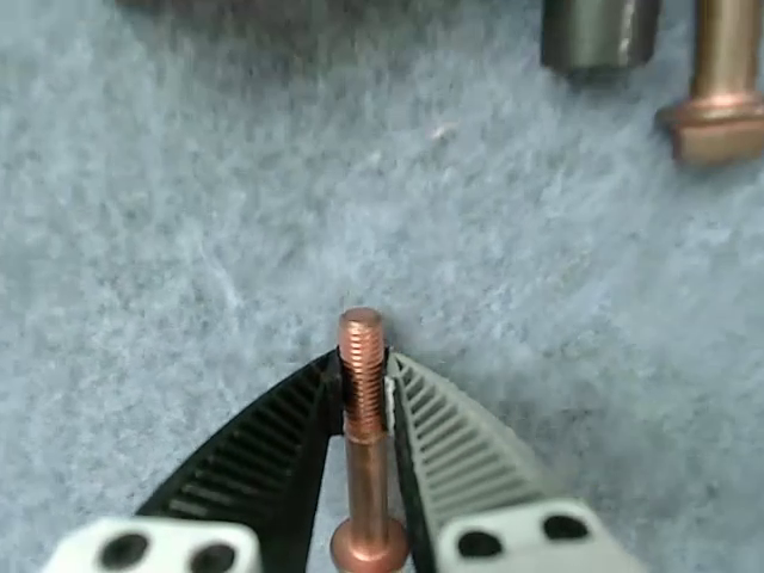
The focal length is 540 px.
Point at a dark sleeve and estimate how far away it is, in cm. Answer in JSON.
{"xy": [599, 29], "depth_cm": 8.4}
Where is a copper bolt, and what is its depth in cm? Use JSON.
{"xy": [364, 407], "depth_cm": 12.0}
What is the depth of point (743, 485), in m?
0.143
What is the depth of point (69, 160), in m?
0.111
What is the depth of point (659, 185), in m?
0.110
